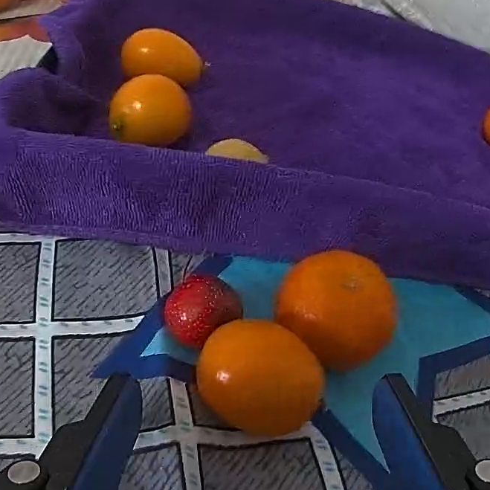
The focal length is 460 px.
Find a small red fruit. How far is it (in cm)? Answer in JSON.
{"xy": [204, 303], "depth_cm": 13.1}
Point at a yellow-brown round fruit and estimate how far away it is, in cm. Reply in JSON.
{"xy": [151, 108], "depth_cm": 16.9}
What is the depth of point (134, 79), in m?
0.172
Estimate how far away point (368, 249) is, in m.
0.164
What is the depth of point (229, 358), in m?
0.117
